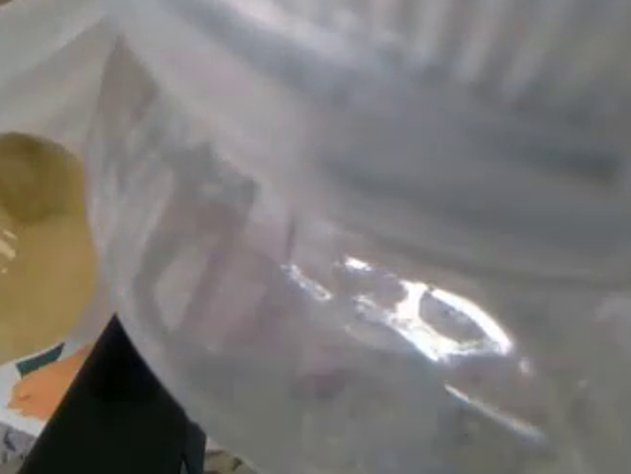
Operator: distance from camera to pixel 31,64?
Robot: The camera is separated from pixel 31,64 by 8.2 inches.
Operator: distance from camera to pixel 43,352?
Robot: The camera is separated from pixel 43,352 by 5.7 inches.
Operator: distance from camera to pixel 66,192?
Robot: The camera is separated from pixel 66,192 by 5.9 inches.
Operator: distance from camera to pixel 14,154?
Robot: The camera is separated from pixel 14,154 by 5.8 inches.
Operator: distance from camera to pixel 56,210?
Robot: The camera is separated from pixel 56,210 by 5.7 inches.
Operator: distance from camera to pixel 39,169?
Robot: The camera is separated from pixel 39,169 by 5.8 inches.
